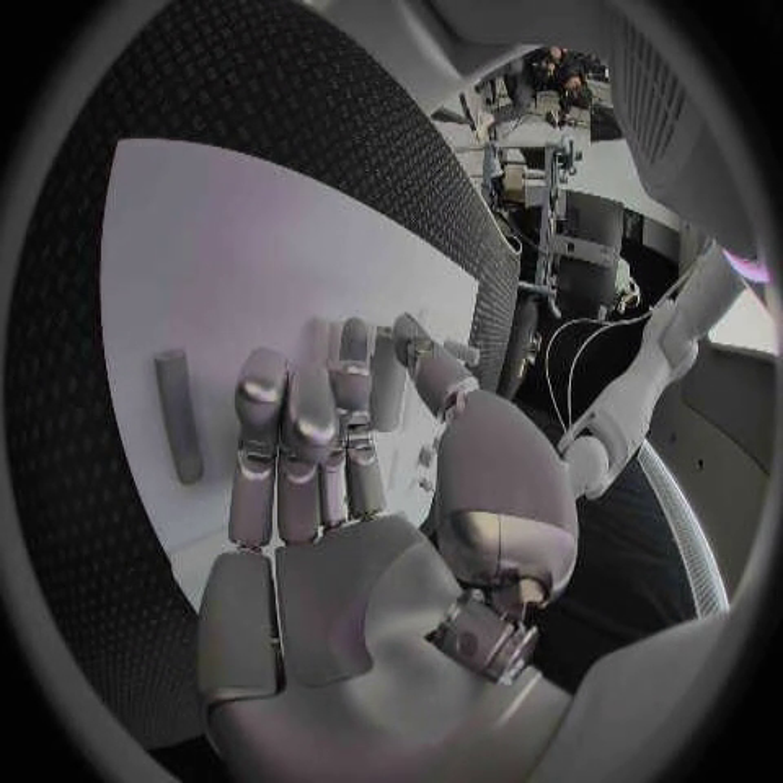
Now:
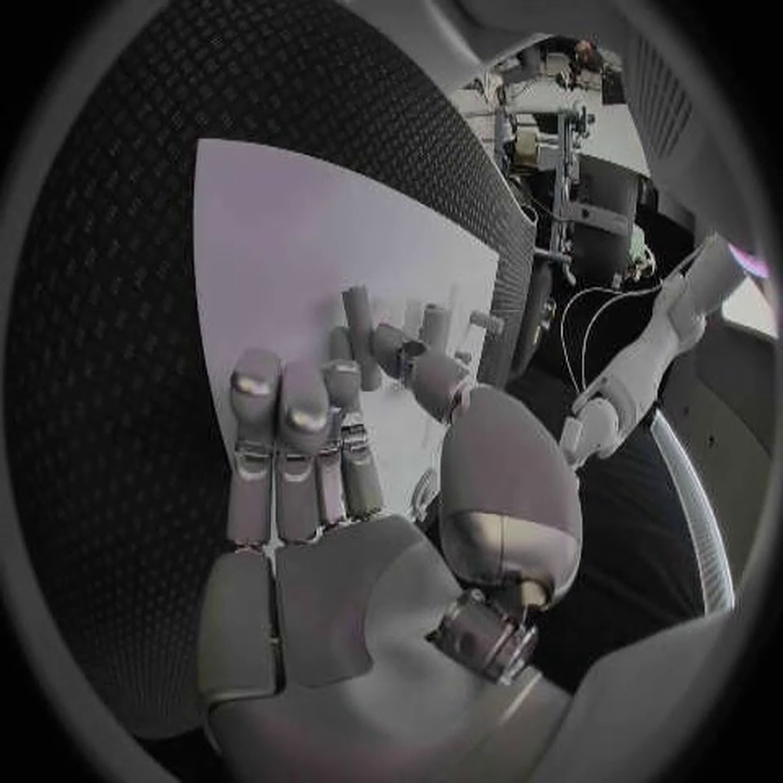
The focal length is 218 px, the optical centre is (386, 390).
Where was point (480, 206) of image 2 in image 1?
[462, 232]
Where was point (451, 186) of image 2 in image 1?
[427, 206]
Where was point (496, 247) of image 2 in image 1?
[478, 275]
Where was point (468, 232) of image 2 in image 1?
[450, 258]
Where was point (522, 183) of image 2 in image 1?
[509, 218]
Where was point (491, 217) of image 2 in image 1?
[474, 245]
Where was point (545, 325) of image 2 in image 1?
[530, 358]
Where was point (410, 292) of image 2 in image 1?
[375, 317]
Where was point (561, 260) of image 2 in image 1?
[547, 293]
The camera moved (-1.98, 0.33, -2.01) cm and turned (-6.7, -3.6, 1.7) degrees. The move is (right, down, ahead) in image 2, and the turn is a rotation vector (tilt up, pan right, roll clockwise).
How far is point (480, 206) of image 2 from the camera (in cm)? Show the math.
Same point in image 1: (462, 232)
Lens distortion: too large to triangulate
Depth by eye ≈ 22.9 cm
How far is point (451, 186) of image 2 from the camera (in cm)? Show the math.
Same point in image 1: (427, 206)
Lens distortion: too large to triangulate
Depth by eye ≈ 17.7 cm
